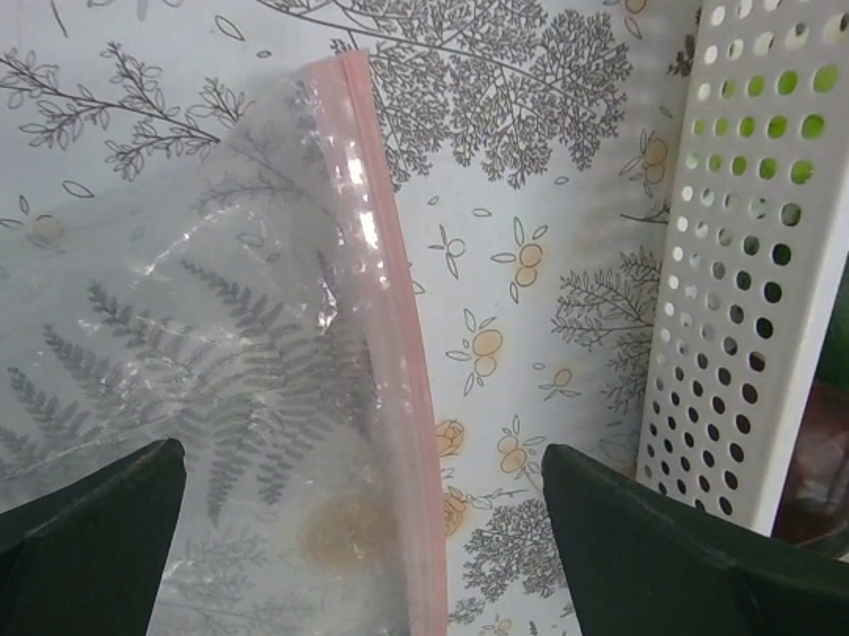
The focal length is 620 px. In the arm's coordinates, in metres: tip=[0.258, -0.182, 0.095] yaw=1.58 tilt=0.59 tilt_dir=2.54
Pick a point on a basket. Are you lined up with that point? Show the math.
Basket: pixel (782, 124)
Spot straight below the gripper: (285, 351)
Gap right in the picture ~ 0.132 m
Gap up in the picture ~ 0.074 m
Picture right, in the arm's axes = (cos(yaw), sin(yaw)) = (cos(1.58), sin(1.58)) = (-0.009, 1.000)
Picture up, in the arm's axes = (-sin(yaw), cos(yaw)) = (-1.000, -0.009)
Move = gap right * picture right + gap up * picture up = 0.132 * (-0.009, 1.000) + 0.074 * (-1.000, -0.009) = (-0.075, 0.131) m
Goal = tip + move = (0.258, -0.182) + (-0.075, 0.131) = (0.183, -0.051) m
Distance to move = sqrt((-0.075)**2 + 0.131**2) = 0.151 m
Lined up (within 0.02 m)? 0.151 >= 0.02, so no
